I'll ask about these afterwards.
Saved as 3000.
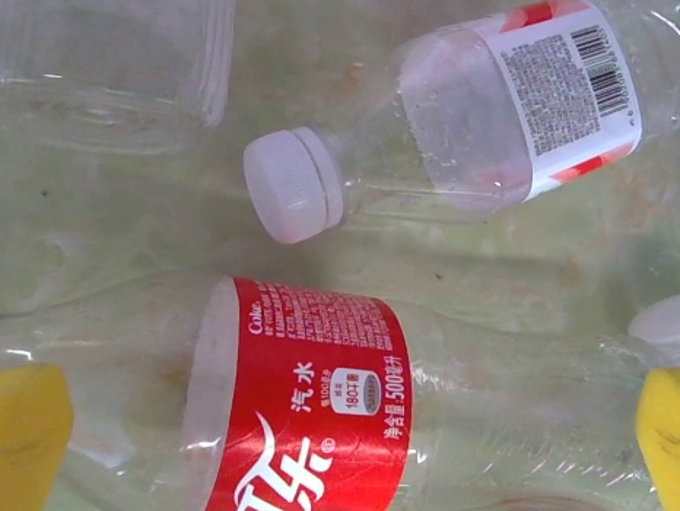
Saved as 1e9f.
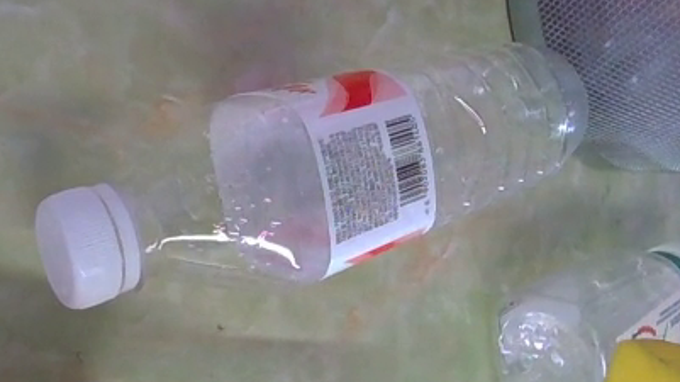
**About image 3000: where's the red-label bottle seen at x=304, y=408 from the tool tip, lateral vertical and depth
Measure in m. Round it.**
0.01 to the left, 0.04 down and 0.02 forward

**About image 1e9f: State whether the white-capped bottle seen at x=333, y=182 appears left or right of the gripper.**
right

